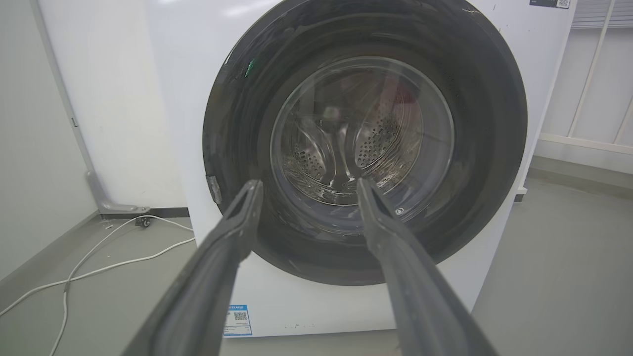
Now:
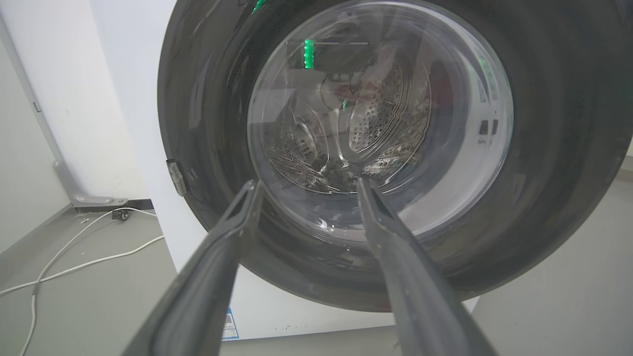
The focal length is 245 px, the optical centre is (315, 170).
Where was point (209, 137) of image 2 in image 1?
[241, 156]
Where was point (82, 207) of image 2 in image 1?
[107, 214]
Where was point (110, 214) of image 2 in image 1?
[133, 221]
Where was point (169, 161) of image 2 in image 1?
[209, 175]
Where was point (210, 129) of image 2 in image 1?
[241, 150]
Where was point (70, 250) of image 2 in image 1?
[97, 253]
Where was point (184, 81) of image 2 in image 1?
[224, 112]
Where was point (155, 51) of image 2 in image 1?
[201, 88]
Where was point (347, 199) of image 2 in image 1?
[352, 209]
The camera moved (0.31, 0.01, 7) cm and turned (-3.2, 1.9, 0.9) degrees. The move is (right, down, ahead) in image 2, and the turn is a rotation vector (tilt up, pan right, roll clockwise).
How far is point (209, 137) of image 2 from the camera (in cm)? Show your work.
Match in image 1: (241, 156)
Lens distortion: small
Corrected for the turn = (241, 156) rotated by (3.2, -1.9, -0.9) degrees = (231, 143)
Disparity in x = 231 - 209 = 22 px
Pixels from centre = 231 - 315 = -84 px
Depth = (focal length * move right - pixels from centre * move ahead) / disparity = (245 * 0.31 - (-84) * 7) / 22 = (75.95 - (-588)) / 22 = 663.95 / 22 = 30.2 cm
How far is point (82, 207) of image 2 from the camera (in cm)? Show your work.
Match in image 1: (107, 214)
Lens distortion: too large to triangulate
Estimated depth ≈ 95.5 cm
